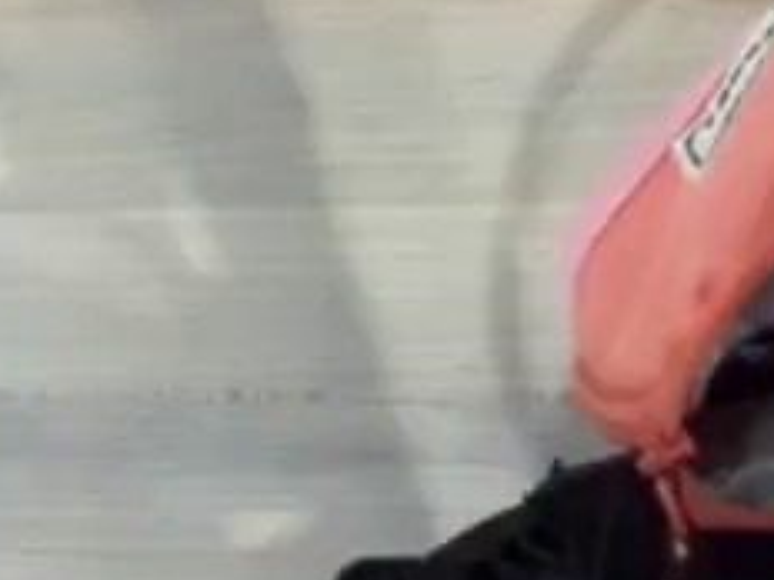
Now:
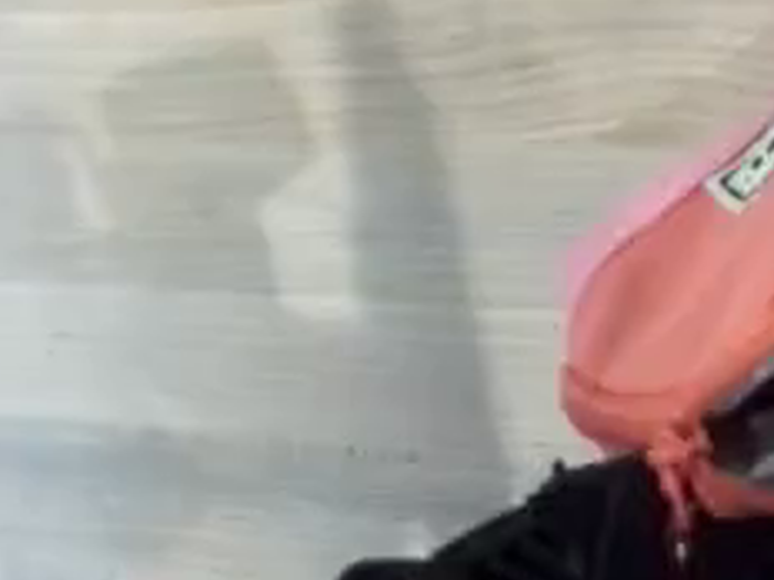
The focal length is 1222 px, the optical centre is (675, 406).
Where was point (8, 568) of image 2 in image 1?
out of view
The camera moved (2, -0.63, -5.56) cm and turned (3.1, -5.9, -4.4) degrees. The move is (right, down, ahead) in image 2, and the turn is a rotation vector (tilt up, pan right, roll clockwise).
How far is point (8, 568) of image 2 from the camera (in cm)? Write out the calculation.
Same point in image 1: out of view, so can't triangulate
Depth ~ 42.0 cm
